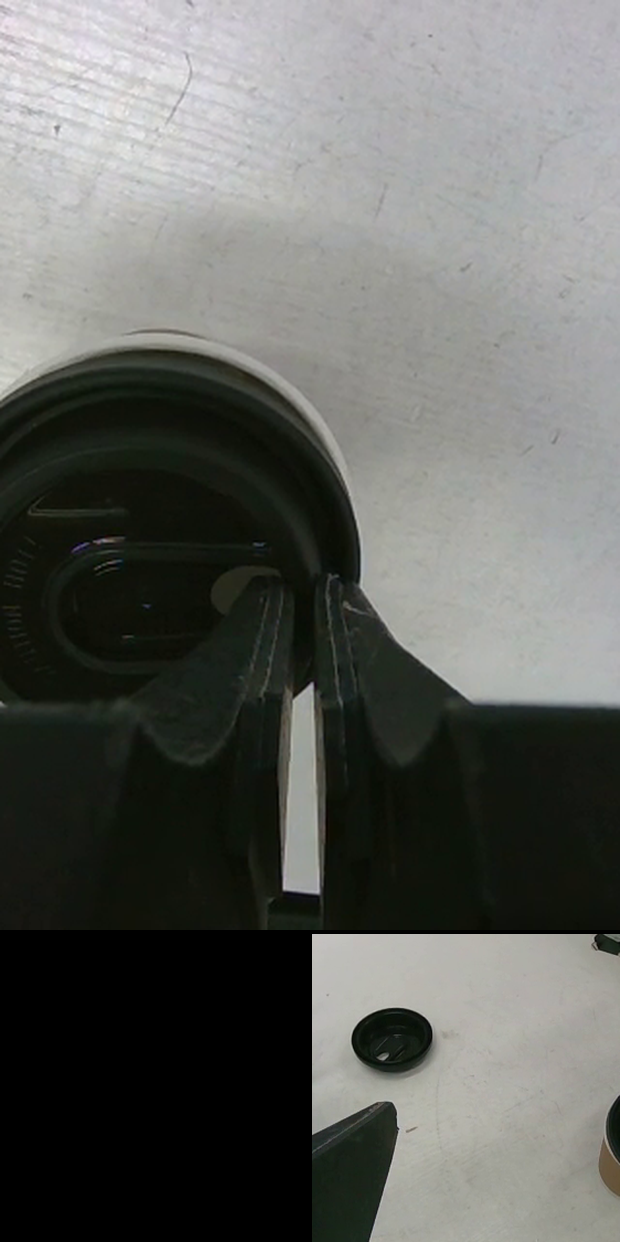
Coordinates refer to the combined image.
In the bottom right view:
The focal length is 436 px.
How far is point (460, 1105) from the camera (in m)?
0.473
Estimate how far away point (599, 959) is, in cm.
61.8
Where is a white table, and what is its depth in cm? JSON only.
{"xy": [509, 962], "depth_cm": 60.3}
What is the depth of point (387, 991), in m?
0.559
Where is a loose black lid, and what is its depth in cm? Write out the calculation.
Pixel: (394, 1040)
Edges: (351, 1040), (433, 1040)
Apparent size = 433 - 351 = 82 px
True size ≈ 9.0 cm
Depth = focal length · true size / apparent size = 436 · 9.0 / 82 = 47.9 cm
